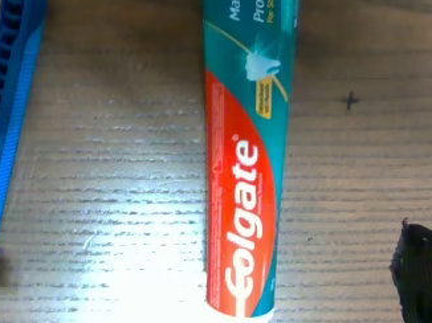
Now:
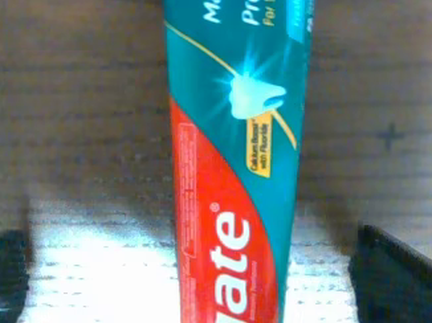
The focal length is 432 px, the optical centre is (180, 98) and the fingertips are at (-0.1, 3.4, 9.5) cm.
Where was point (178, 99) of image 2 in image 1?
[211, 68]
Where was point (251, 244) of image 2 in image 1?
[258, 161]
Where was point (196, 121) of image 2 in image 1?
[224, 82]
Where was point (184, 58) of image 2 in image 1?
[216, 42]
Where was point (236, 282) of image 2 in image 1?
[248, 187]
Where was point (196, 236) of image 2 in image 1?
[223, 157]
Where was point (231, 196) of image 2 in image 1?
[246, 130]
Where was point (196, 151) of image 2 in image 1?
[224, 101]
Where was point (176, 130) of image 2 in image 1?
[210, 88]
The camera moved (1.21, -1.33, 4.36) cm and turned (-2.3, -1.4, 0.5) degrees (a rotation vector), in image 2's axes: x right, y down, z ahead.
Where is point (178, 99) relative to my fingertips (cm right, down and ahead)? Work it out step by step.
Same point in image 1: (211, 68)
Lens distortion: small
Corrected for the turn = (211, 68) rotated by (2.3, 1.4, -0.5) degrees = (221, 50)
Parallax in y = 50 - 99 = -49 px
Pixels from centre = 50 - 98 = -48 px
Depth = (focal length × move down - pixels from centre × move ahead) / parallax = (432 × (-1.33) - (-48) × 4.36) / (-49) = (-574.56 - (-209.28)) / (-49) = -365.28 / (-49) = 7.5 cm
Right of the camera = (x - centre x) × depth / focal length = (178 - 180) × 7.5 / 432 = 0.0 cm
Down from the camera = (y - centre y) × depth / focal length = (99 - 98) × 7.5 / 432 = 0.0 cm
From the fingertips = (right, down, depth) - fingertips = (0.0, 0.0, 7.5) - (-0.1, 3.4, 9.5) = (0.1, -3.4, -2.0) cm
Between the fingers? no
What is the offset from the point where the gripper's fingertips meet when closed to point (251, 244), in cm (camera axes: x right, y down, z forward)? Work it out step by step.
Same point in image 1: (258, 161)
Lens distortion: small
Corrected for the turn = (258, 161) rotated by (2.3, 1.4, -0.5) degrees = (269, 143)
Parallax in y = 143 - 244 = -101 px
Pixels from centre = 143 - 98 = 45 px
Depth = (focal length × move down - pixels from centre × move ahead) / parallax = (432 × (-1.33) - 45 × 4.36) / (-101) = (-574.56 - 196.2) / (-101) = -770.76 / (-101) = 7.6 cm
Right of the camera = (x - centre x) × depth / focal length = (251 - 180) × 7.6 / 432 = 1.2 cm
Down from the camera = (y - centre y) × depth / focal length = (244 - 98) × 7.6 / 432 = 2.6 cm
From the fingertips = (right, down, depth) - fingertips = (1.2, 2.6, 7.6) - (-0.1, 3.4, 9.5) = (1.3, -0.8, -1.9) cm
Between the fingers? maybe
